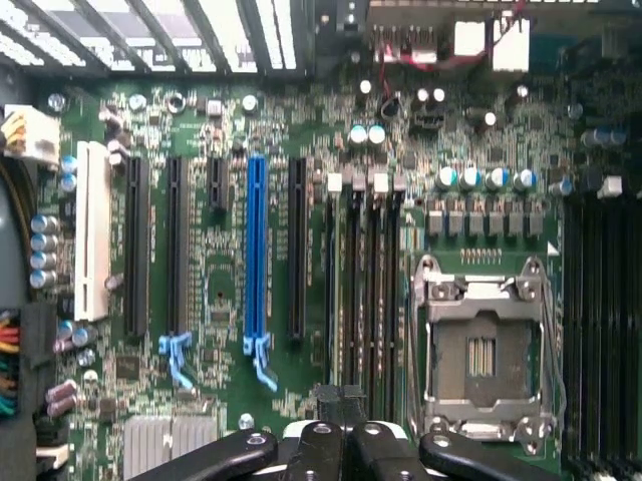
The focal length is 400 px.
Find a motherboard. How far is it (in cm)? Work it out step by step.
Position in the image: (266, 243)
Endpoints: (31, 278), (565, 267)
Size in pixels = sqrt((565 - 31)^2 + (278 - 267)^2) = 534 px
Real size ≈ 27.4 cm
Distance = focal length * real size / size in pixels = 400 * 27.4 / 534 = 20.5 cm
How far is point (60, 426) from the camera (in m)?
0.199
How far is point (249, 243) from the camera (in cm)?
19.7
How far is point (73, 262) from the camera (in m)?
0.204
